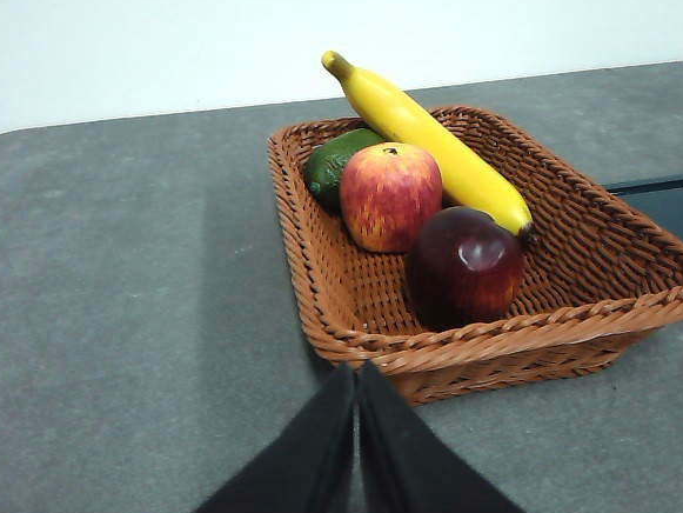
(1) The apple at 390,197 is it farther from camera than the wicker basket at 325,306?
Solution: Yes.
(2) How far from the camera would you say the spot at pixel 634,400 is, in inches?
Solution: Maybe 10.4 in.
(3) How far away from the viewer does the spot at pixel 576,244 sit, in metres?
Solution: Estimated at 0.323 m.
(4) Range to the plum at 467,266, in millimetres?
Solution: Maybe 266 mm.
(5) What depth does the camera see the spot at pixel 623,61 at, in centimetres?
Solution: Close to 78.0 cm.
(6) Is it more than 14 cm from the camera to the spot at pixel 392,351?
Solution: Yes.
